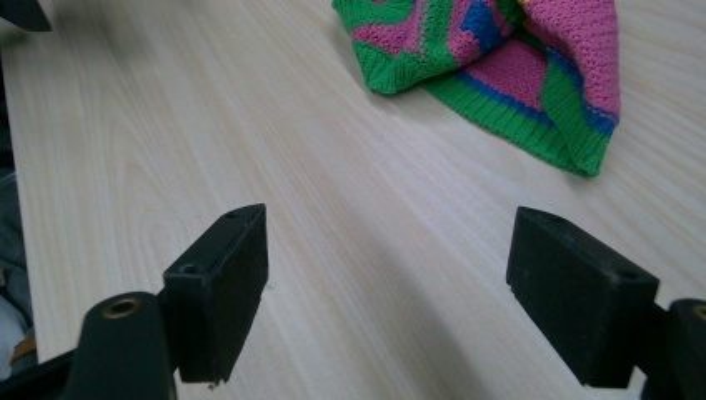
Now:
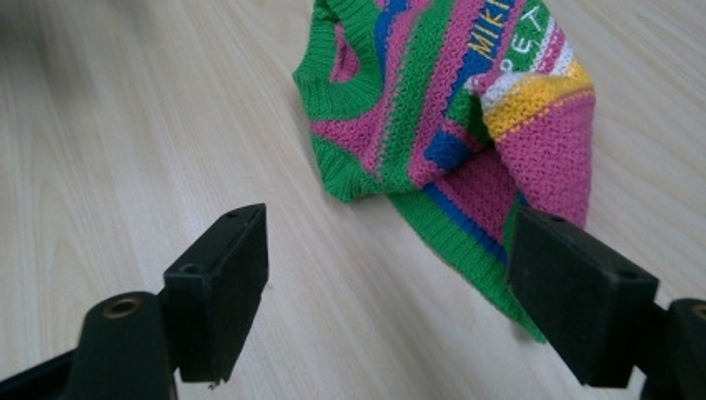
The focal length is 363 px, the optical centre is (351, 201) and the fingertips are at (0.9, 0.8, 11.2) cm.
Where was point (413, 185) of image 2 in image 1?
[453, 58]
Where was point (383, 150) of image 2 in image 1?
[423, 31]
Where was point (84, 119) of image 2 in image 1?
[145, 72]
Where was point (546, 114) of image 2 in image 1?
out of view
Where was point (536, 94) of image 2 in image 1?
out of view
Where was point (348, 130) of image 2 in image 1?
[388, 32]
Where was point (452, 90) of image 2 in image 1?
out of view
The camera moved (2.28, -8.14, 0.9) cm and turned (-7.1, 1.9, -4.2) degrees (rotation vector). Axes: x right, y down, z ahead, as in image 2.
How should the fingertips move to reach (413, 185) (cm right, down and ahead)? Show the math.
Same point in image 1: (453, 58)
Lens distortion: small
Corrected for the turn = (453, 58) rotated by (7.1, -1.9, 4.2) degrees = (458, 13)
Shift in y = 13 - 185 = -172 px
Pixels from centre = 13 - 201 = -188 px
Depth = (focal length * move down - pixels from centre * move ahead) / shift = (363 * (-8.14) - (-188) * 0.9) / (-172) = (-2954.82 - (-169.2)) / (-172) = -2785.62 / (-172) = 16.2 cm
Right of the camera = (x - centre x) * depth / focal length = (413 - 351) * 16.2 / 363 = 2.8 cm
Down from the camera = (y - centre y) * depth / focal length = (185 - 201) * 16.2 / 363 = -0.7 cm
Offset = (right, down, depth) - fingertips = (2.8, -0.7, 16.2) - (0.9, 0.8, 11.2) = (1.9, -1.5, 5.0) cm
Between the fingers? no
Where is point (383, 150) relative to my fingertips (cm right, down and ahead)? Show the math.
Same point in image 1: (423, 31)
Lens distortion: small
Corrected for the turn = (423, 31) rotated by (7.1, -1.9, 4.2) degrees = (430, -20)
Shift in y = -20 - 150 = -170 px
Pixels from centre = -20 - 201 = -221 px
Depth = (focal length * move down - pixels from centre * move ahead) / shift = (363 * (-8.14) - (-221) * 0.9) / (-170) = (-2954.82 - (-198.9)) / (-170) = -2755.92 / (-170) = 16.2 cm
Right of the camera = (x - centre x) * depth / focal length = (383 - 351) * 16.2 / 363 = 1.4 cm
Down from the camera = (y - centre y) * depth / focal length = (150 - 201) * 16.2 / 363 = -2.3 cm
Offset = (right, down, depth) - fingertips = (1.4, -2.3, 16.2) - (0.9, 0.8, 11.2) = (0.5, -3.1, 5.0) cm
Between the fingers? no
